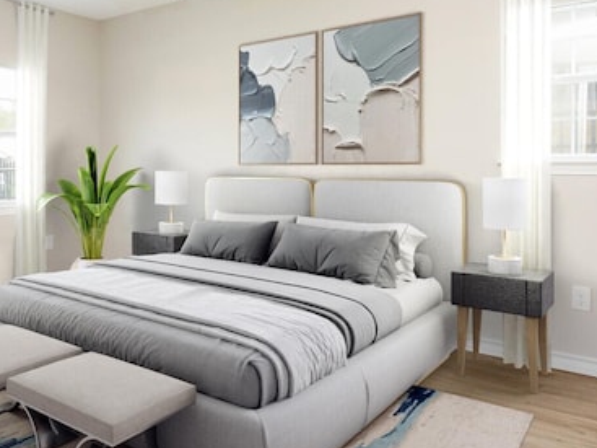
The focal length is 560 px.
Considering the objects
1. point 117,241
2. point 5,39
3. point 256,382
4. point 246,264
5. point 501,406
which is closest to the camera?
point 256,382

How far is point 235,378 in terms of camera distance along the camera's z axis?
6.84 feet

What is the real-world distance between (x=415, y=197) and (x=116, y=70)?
11.4ft

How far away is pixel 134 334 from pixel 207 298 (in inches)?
19.8

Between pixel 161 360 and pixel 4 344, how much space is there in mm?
708

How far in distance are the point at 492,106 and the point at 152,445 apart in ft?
9.36

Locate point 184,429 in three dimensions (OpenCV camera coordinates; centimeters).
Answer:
(-44, 77, 216)

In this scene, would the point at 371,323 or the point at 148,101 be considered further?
the point at 148,101

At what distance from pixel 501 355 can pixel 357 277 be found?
3.93ft

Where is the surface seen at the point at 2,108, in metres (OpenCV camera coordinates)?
(-2.76, -1.07, 4.87)

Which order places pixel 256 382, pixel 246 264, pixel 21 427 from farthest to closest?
pixel 246 264 → pixel 21 427 → pixel 256 382

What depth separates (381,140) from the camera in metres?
4.08

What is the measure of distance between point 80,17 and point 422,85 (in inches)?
144

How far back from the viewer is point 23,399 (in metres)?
1.94

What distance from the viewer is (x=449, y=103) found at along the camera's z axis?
3831 millimetres

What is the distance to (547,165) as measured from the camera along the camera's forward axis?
351 cm

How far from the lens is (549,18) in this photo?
344cm

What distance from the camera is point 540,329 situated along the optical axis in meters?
3.54

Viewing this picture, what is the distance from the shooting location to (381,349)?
2.85m

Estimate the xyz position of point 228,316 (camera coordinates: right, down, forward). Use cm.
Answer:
(-31, 40, 248)

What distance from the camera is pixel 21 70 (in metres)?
4.87

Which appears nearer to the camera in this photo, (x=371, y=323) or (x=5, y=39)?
(x=371, y=323)

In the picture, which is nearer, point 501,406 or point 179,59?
point 501,406
